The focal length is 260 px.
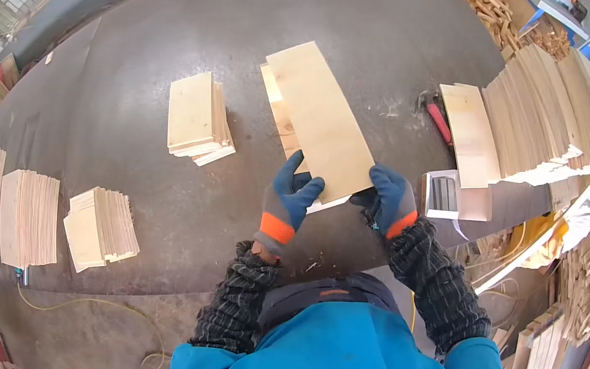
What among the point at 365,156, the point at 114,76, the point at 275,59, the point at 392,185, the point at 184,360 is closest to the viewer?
the point at 184,360

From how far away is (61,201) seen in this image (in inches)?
28.53

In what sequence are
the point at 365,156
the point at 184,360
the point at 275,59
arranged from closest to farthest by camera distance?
the point at 184,360 → the point at 365,156 → the point at 275,59

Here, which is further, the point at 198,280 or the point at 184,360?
the point at 198,280

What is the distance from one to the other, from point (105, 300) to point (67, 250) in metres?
1.06

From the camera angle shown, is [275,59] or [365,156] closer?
[365,156]

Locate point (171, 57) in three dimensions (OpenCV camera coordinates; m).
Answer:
(-0.473, -0.498, 0.819)

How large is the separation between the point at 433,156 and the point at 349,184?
16.54 inches

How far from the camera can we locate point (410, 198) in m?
0.40

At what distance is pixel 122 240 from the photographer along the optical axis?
0.59m

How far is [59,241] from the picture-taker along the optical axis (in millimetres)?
690

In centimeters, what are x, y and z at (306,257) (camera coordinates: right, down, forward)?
(3.1, 19.1, 65.8)

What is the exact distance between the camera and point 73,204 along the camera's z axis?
50.7cm

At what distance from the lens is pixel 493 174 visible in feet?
2.13

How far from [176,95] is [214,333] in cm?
53.9

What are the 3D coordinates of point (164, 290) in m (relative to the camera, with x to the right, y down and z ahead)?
(-0.398, 0.317, 0.656)

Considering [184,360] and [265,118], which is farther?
[265,118]

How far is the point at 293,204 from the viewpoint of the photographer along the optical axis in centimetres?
40.2

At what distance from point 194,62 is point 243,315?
2.723ft

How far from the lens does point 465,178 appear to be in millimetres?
637

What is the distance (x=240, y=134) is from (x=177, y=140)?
8.72 inches

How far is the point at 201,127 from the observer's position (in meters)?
0.55

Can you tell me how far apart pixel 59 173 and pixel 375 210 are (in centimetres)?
118.2
